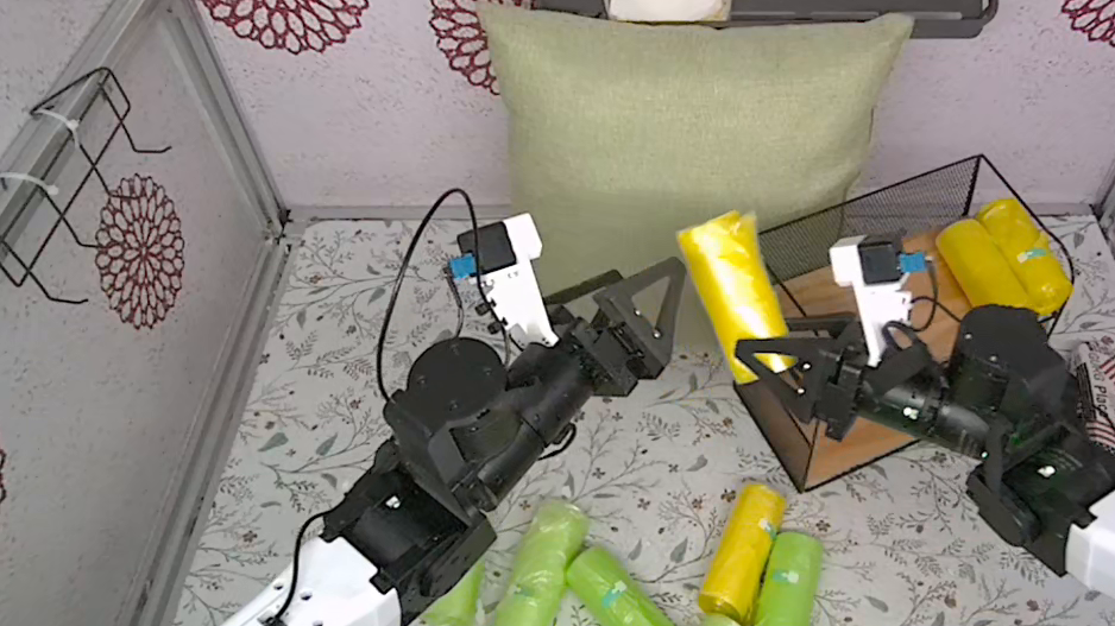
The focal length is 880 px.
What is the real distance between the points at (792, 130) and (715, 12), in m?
0.152
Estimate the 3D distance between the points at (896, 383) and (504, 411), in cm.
29.3
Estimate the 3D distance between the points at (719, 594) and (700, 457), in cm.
17.7
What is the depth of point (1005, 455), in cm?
58.9
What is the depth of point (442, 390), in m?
0.506
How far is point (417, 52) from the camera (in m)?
1.088
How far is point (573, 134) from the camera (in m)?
0.889
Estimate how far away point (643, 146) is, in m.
0.886
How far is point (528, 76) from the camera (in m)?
0.877
